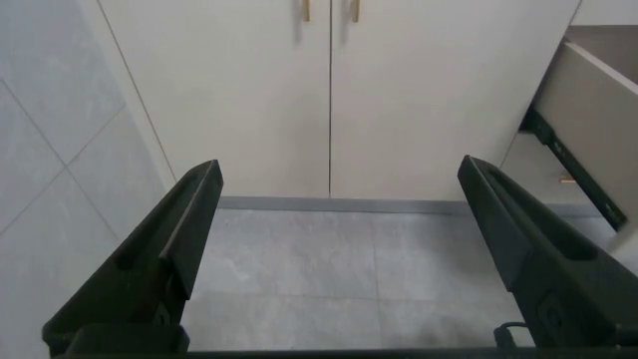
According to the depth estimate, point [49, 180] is 0.527 m from the camera.
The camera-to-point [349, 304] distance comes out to 0.795 m.
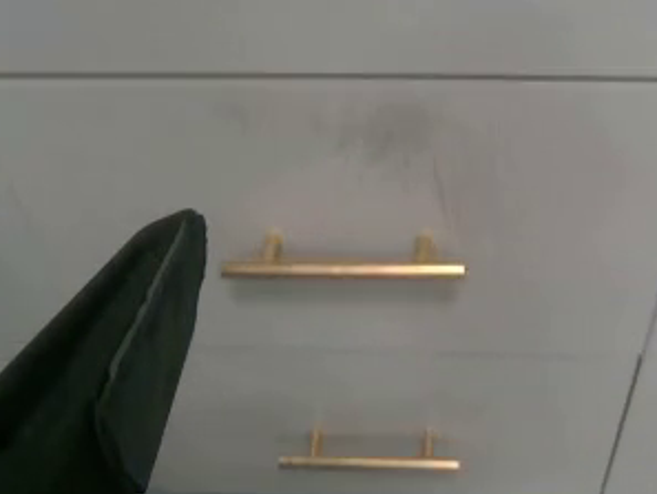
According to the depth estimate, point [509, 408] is 0.547 m from the camera.
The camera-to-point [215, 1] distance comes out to 0.349 m.
